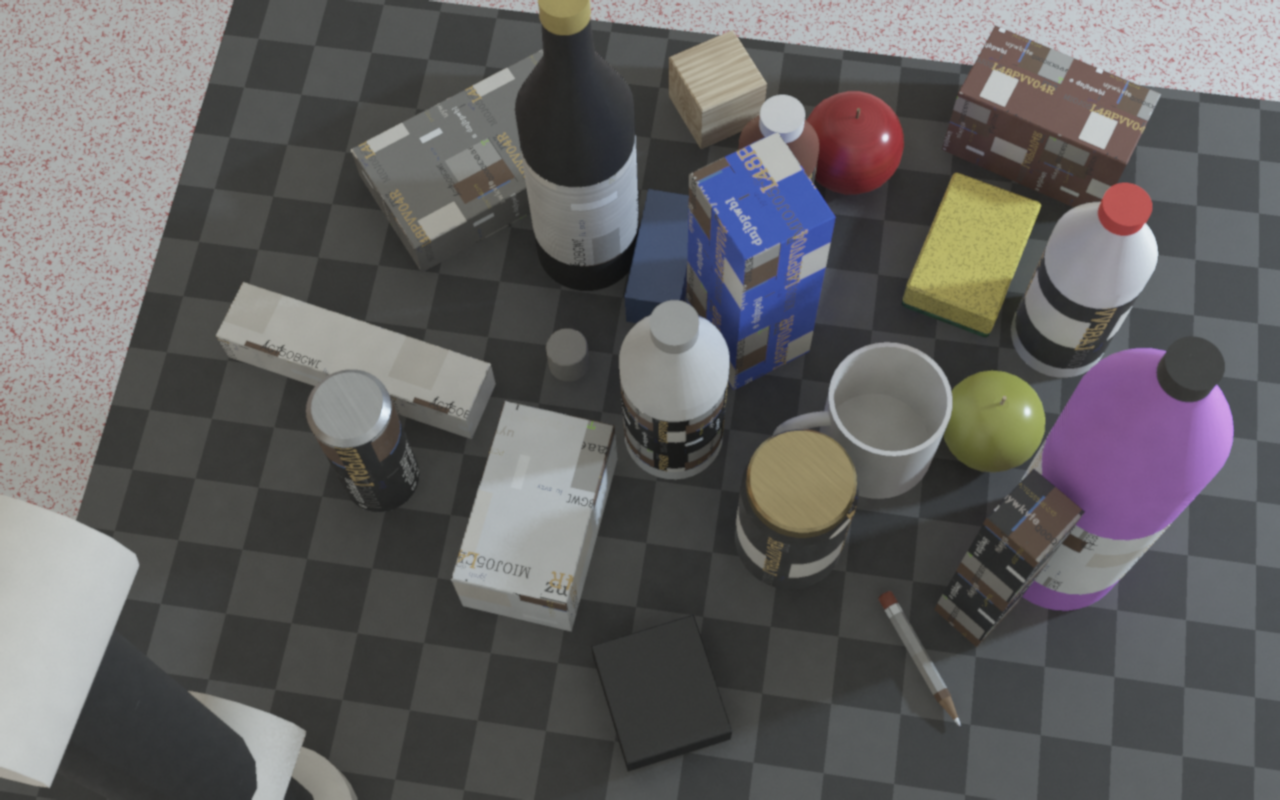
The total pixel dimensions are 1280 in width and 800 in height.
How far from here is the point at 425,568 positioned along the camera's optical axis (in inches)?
43.38

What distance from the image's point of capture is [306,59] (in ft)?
4.14

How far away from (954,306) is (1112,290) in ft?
0.45

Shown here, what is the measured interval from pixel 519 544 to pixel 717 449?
0.17m

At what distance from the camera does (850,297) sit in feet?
3.86

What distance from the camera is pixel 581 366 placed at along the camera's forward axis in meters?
1.14

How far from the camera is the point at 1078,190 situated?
1179 mm

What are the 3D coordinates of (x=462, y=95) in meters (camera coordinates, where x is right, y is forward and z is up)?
(-0.133, 1.202, 0.227)

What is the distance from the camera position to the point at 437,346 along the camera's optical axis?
1126 millimetres

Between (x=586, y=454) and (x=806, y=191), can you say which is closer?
(x=806, y=191)

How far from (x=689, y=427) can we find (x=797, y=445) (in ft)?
0.25

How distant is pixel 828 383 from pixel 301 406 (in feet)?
1.24

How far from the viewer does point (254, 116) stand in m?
1.24

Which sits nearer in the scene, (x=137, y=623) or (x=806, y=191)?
(x=806, y=191)

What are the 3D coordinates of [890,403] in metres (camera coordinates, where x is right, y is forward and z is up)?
(0.177, 1.139, -0.002)

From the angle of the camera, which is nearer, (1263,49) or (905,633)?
(905,633)

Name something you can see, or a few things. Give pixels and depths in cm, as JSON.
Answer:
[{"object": "block", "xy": [716, 88], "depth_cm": 118.4}]

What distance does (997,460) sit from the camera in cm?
107.9
